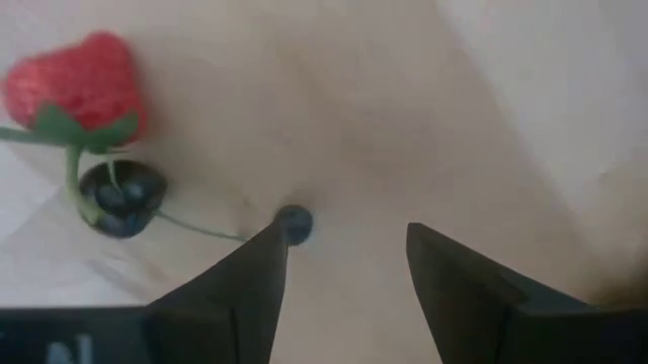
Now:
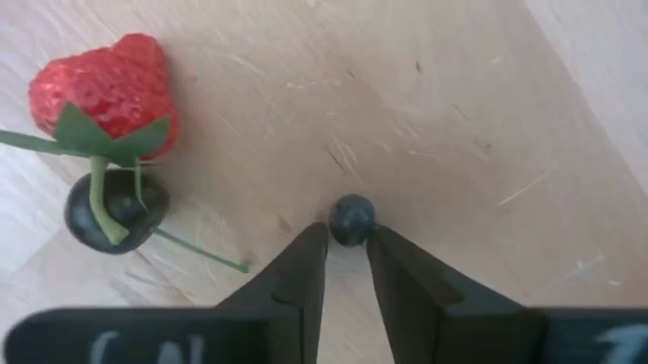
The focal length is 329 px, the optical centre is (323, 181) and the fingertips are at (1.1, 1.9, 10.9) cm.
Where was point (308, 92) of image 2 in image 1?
[260, 82]
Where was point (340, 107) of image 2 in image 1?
[289, 96]
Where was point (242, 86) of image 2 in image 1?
[202, 78]
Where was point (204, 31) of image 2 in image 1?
[164, 29]
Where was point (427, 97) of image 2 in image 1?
[362, 86]
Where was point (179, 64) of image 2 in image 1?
[145, 58]
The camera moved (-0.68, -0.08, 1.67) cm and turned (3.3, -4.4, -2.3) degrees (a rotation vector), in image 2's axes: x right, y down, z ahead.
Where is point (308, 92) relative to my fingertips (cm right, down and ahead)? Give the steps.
In image 1: (260, 82)
Lens distortion: small
Without the rotation = (260, 82) rotated by (-3.3, 4.4, 2.3) degrees = (290, 101)
Disparity in x = 290 - 308 = -18 px
Pixels from centre = 290 - 323 = -33 px
Depth = (focal length * move right - pixels from centre * move ahead) / disparity = (329 * (-0.68) - (-33) * 1.67) / (-18) = (-223.72 - (-55.11)) / (-18) = -168.61 / (-18) = 9.4 cm
Right of the camera = (x - centre x) * depth / focal length = (308 - 323) * 9.4 / 329 = -0.4 cm
Down from the camera = (y - centre y) * depth / focal length = (92 - 181) * 9.4 / 329 = -2.5 cm
From the fingertips = (right, down, depth) - fingertips = (-0.4, -2.5, 9.4) - (1.1, 1.9, 10.9) = (-1.5, -4.4, -1.5) cm
Between the fingers? no
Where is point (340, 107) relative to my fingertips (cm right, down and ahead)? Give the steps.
In image 1: (289, 96)
Lens distortion: small
Without the rotation = (289, 96) rotated by (-3.3, 4.4, 2.3) degrees = (318, 116)
Disparity in x = 318 - 340 = -22 px
Pixels from centre = 318 - 323 = -5 px
Depth = (focal length * move right - pixels from centre * move ahead) / disparity = (329 * (-0.68) - (-5) * 1.67) / (-22) = (-223.72 - (-8.35)) / (-22) = -215.37 / (-22) = 9.8 cm
Right of the camera = (x - centre x) * depth / focal length = (340 - 323) * 9.8 / 329 = 0.5 cm
Down from the camera = (y - centre y) * depth / focal length = (107 - 181) * 9.8 / 329 = -2.2 cm
From the fingertips = (right, down, depth) - fingertips = (0.5, -2.2, 9.8) - (1.1, 1.9, 10.9) = (-0.6, -4.1, -1.1) cm
Between the fingers? no
